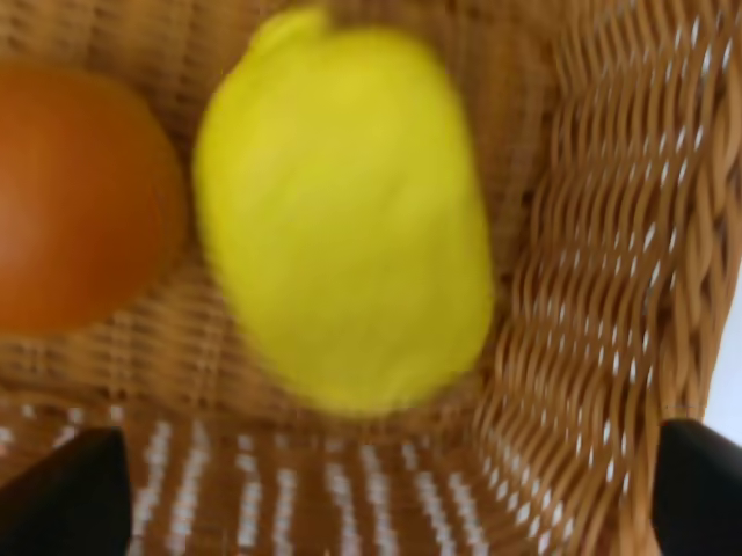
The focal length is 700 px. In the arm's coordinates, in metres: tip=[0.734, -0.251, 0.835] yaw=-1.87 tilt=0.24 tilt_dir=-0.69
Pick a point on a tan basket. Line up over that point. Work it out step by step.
Tan basket: pixel (604, 104)
Going straight down, the gripper lands at: (353, 328)
Gap right in the image: about 0.075 m
Gap up in the image: about 0.067 m
Image right, in the arm's axes = (cos(yaw), sin(yaw)) = (cos(-1.87), sin(-1.87)) = (-0.295, -0.956)
Image up, in the arm's axes = (-sin(yaw), cos(yaw)) = (0.956, -0.295)
Move = gap right * image right + gap up * image up = 0.075 * (-0.295, -0.956) + 0.067 * (0.956, -0.295) = (0.042, -0.091) m
Target = tip + move = (0.734, -0.251) + (0.042, -0.091) = (0.776, -0.342) m
Distance to move = sqrt(0.042^2 + (-0.091)^2) = 0.100 m
Lined up already (within 0.02 m)? 0.100 >= 0.02, so no
